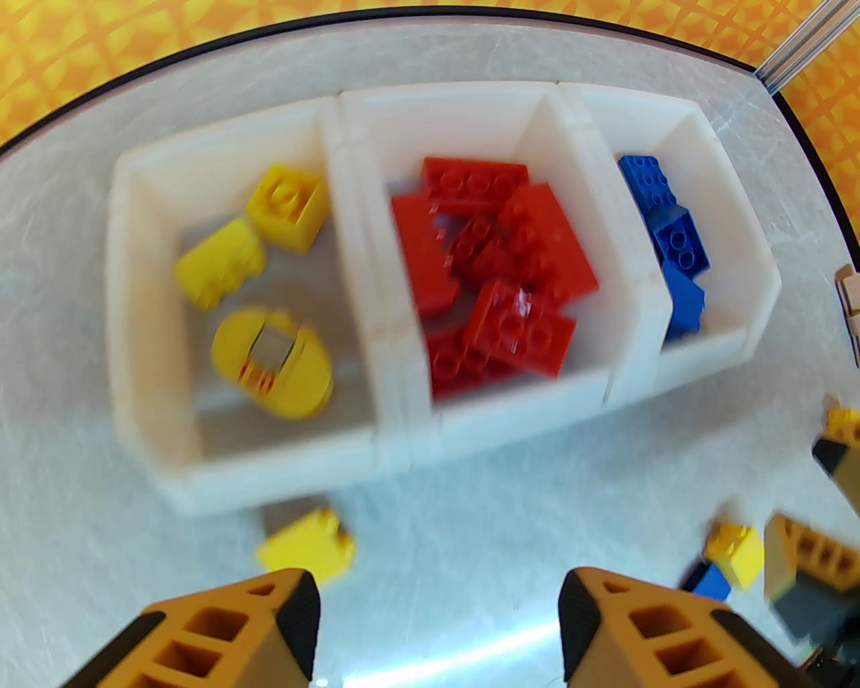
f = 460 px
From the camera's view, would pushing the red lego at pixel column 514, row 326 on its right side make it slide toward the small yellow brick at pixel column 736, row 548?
no
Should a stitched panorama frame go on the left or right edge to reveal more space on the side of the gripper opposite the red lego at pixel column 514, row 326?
left
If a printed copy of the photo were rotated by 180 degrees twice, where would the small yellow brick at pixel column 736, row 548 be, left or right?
right
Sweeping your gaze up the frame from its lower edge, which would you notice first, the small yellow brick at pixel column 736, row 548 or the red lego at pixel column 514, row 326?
the small yellow brick
